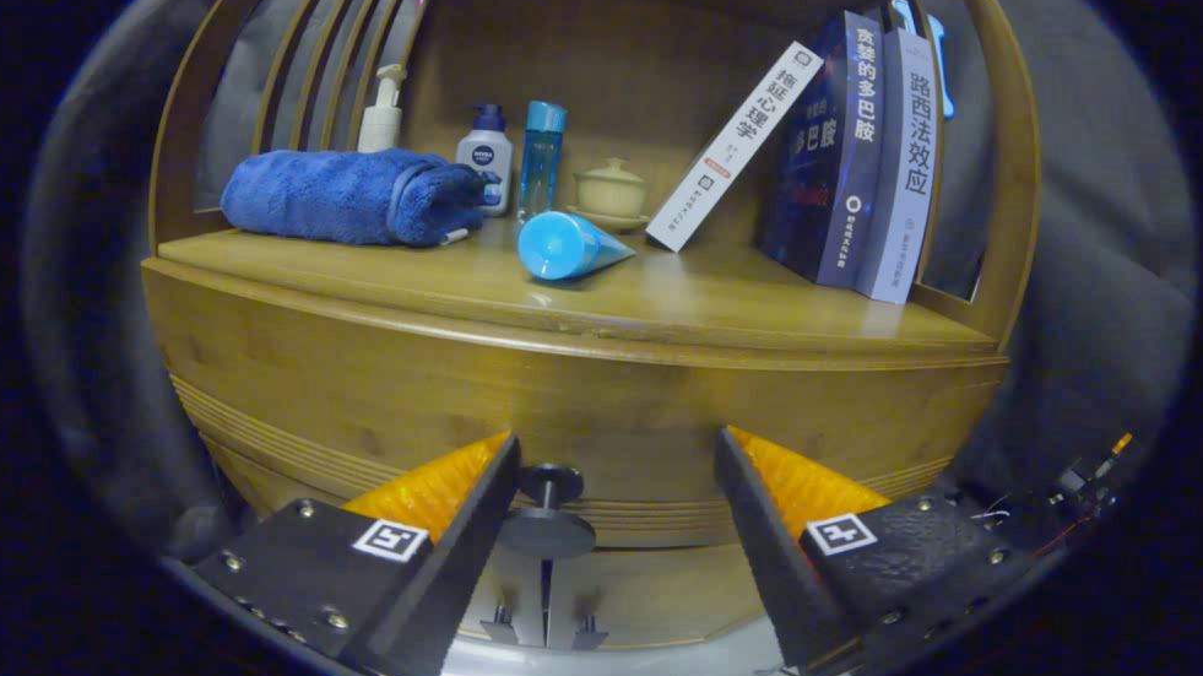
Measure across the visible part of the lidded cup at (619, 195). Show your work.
Physical size ≈ 6.8 cm
Edges: (576, 195), (646, 195)
Apparent size = 646 − 576 = 70 px
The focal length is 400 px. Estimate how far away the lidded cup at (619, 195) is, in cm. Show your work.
Distance = focal length × physical size ÷ apparent size = 400 × 6.8 ÷ 70 = 38.9 cm
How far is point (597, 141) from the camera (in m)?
0.46
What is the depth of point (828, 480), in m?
0.10
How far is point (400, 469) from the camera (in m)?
0.14
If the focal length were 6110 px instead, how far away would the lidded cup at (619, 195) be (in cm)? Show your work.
Distance = focal length × physical size ÷ apparent size = 6110 × 6.8 ÷ 70 = 593.5 cm
